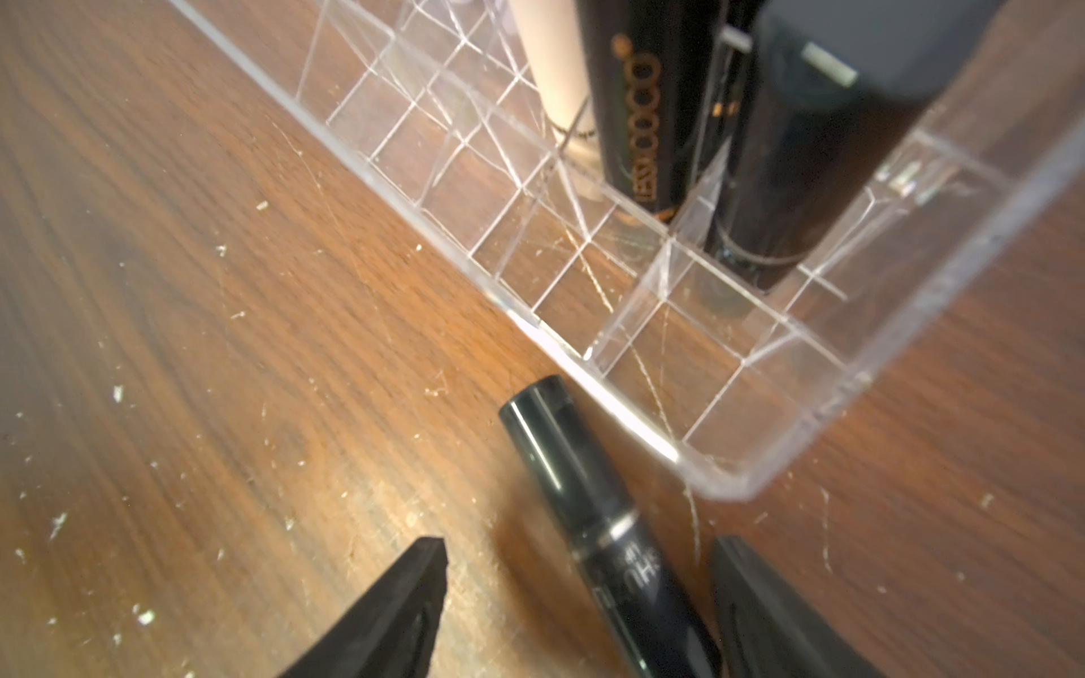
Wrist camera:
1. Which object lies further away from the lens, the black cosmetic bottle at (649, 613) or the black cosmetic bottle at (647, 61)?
the black cosmetic bottle at (649, 613)
